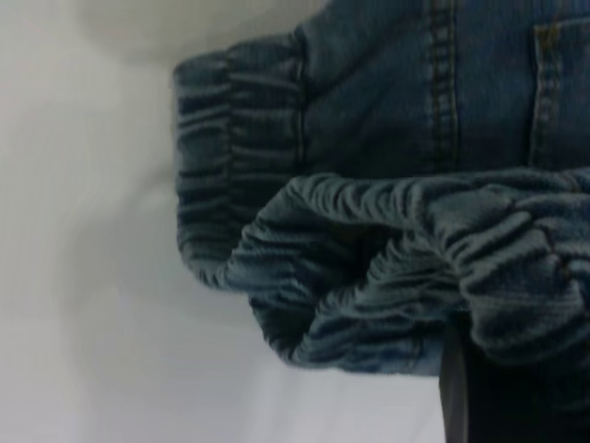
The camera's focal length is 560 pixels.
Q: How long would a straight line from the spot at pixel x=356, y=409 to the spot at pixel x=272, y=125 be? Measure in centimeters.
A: 12.2 cm
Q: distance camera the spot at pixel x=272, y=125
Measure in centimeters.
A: 18.9 cm
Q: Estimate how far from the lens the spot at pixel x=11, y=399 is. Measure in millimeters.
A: 206 mm
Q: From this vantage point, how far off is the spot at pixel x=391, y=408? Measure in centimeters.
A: 23.6 cm
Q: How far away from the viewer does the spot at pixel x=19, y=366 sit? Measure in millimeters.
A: 205 mm
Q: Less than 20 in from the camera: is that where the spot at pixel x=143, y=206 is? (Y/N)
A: Y
